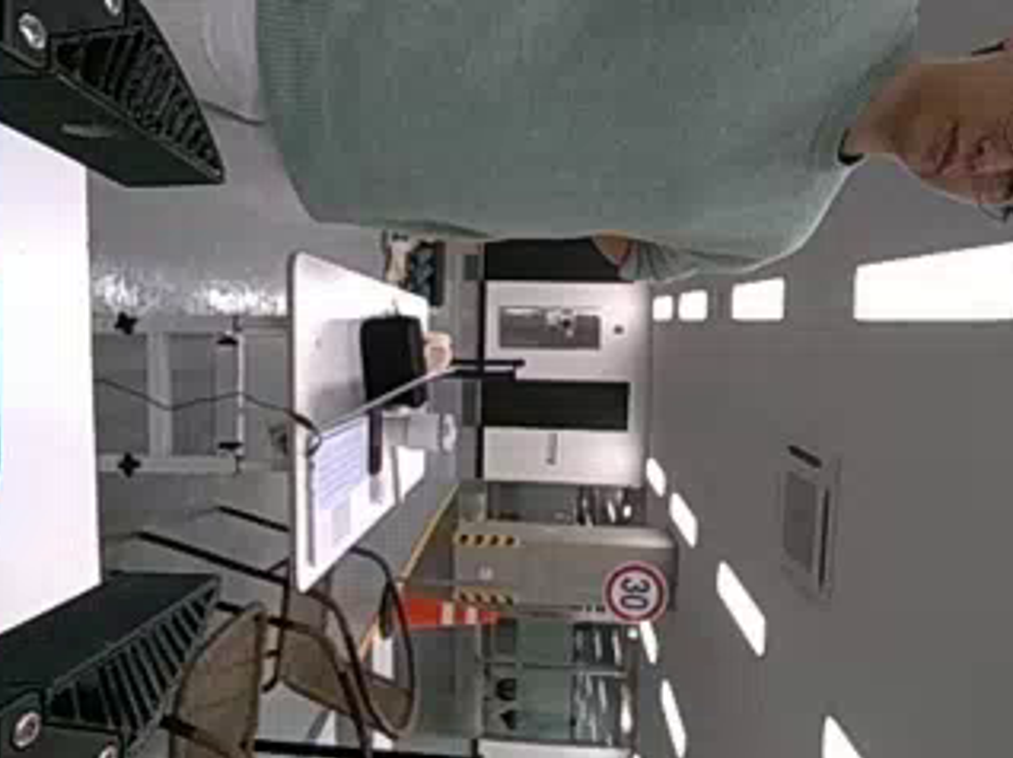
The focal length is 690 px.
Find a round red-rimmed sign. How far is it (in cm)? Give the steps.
Pixel: (635, 581)
Opposite edges: (606, 592), (667, 592)
Span in pixels = 667 - 606 = 61 px
Real span ≈ 43.8 cm
Depth = focal length * real span / span in pixels = 690 * 43.8 / 61 = 495.4 cm
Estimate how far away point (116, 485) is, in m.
1.812
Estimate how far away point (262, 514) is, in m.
2.735
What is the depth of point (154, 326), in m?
1.296
